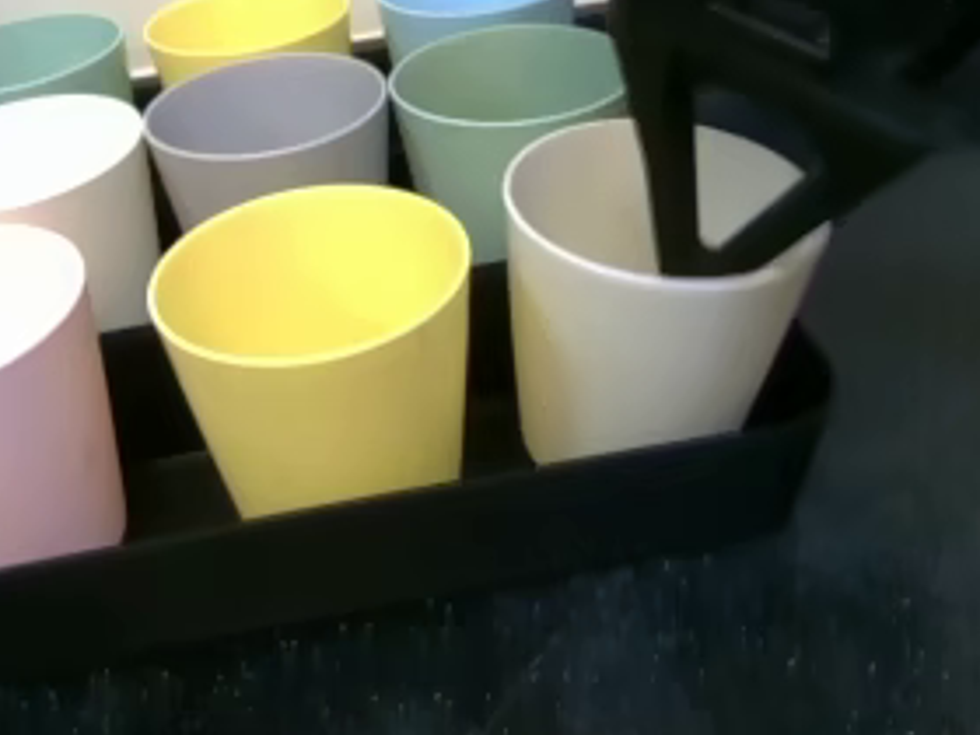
Determine the physical width of the yellow cup @ (309,292).
It's about 6.8 centimetres across.

Measure how far the yellow cup @ (309,292) and the black tray @ (208,575) are from each other.
Close to 8.3 centimetres.

How far into the scene is the black tray, counting from the camera?
The camera is 27.7 centimetres from the black tray.

